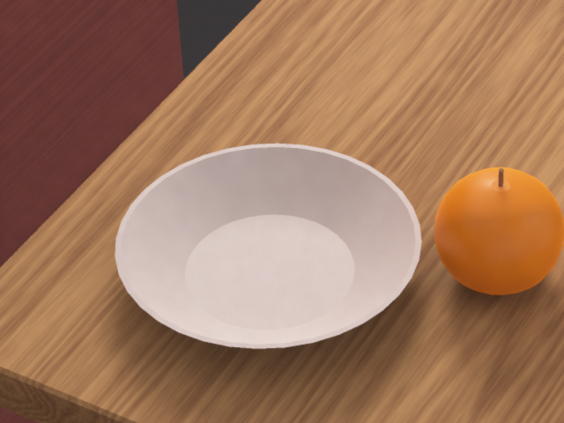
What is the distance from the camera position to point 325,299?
107.6cm

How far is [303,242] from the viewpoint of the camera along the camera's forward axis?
1.108 meters

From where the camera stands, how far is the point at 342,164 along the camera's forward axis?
1125 mm

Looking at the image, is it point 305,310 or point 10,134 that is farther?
point 10,134

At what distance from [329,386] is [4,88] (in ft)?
2.451

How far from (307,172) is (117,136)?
79.2cm

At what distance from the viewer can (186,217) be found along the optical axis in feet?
3.663

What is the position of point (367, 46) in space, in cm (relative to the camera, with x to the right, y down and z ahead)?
(4.9, -9.5, 124.0)

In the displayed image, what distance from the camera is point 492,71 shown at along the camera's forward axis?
3.993 feet

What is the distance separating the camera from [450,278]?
108.9 centimetres

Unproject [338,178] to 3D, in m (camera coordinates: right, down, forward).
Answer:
(0.030, -0.017, 1.124)

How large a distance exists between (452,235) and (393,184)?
69 mm

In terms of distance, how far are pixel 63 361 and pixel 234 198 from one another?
0.136 meters

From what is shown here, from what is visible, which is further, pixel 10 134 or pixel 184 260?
pixel 10 134

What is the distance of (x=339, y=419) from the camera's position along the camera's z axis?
101.9cm

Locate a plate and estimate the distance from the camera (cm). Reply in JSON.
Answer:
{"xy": [268, 246], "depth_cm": 110.7}

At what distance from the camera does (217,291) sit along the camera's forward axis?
42.65 inches

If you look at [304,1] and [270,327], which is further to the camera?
[304,1]
